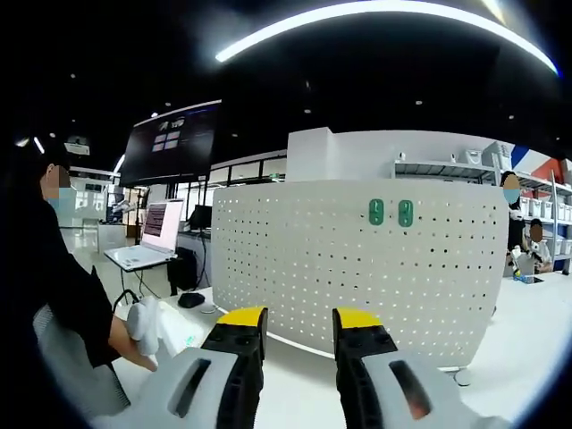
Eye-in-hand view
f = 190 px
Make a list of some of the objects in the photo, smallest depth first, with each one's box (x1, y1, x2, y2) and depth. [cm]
- white pegboard: [212, 179, 508, 367]; 25.5 cm
- green plastic hook: [399, 200, 414, 227]; 27.4 cm
- green plastic hook: [369, 198, 383, 226]; 30.0 cm
- black computer mouse: [178, 292, 205, 308]; 49.9 cm
- large black monitor: [120, 100, 221, 186]; 62.9 cm
- white laptop: [104, 200, 183, 271]; 68.9 cm

